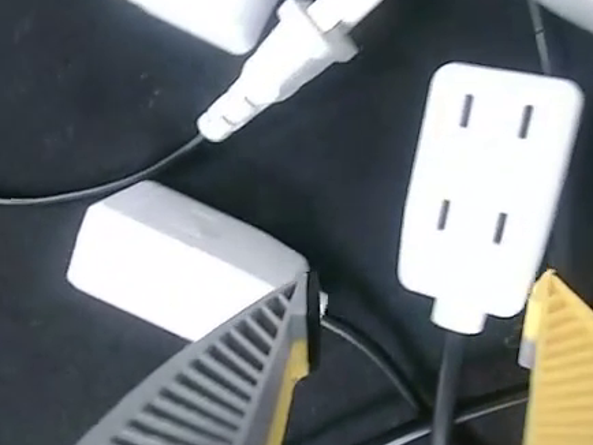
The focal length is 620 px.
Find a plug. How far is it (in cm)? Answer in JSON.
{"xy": [294, 48], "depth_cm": 13.2}
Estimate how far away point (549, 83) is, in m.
0.122
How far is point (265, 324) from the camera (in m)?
0.112
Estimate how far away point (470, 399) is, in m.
0.158
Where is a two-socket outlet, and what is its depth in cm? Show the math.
Location: (491, 193)
Endpoints: (456, 331), (511, 71)
Size in the image = sqrt((511 - 456)^2 + (331 - 71)^2) = 266 px
Actual size: about 5.7 cm
Distance from the camera = focal length * actual size / size in the image = 620 * 5.7 / 266 = 13.3 cm
